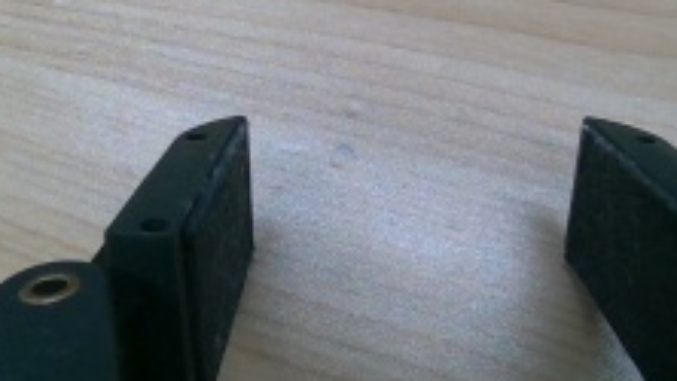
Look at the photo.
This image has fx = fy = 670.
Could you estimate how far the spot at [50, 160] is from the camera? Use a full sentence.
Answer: The spot at [50, 160] appears at a camera distance of 11.7 centimetres.
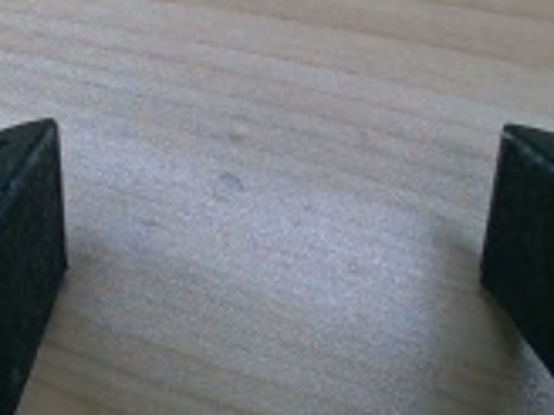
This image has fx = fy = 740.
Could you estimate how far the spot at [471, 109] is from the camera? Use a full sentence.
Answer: The spot at [471, 109] appears at a camera distance of 12.1 centimetres.
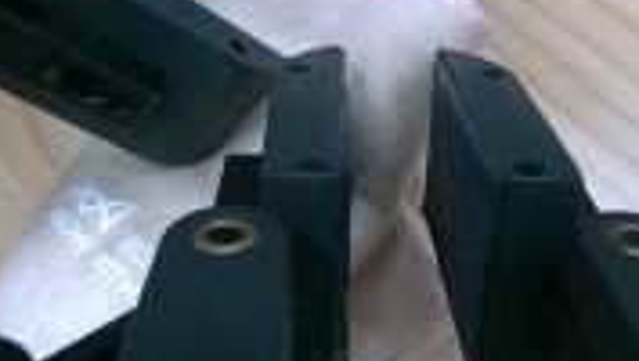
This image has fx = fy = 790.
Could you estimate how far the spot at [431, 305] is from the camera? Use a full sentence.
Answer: The spot at [431, 305] appears at a camera distance of 11.5 centimetres.
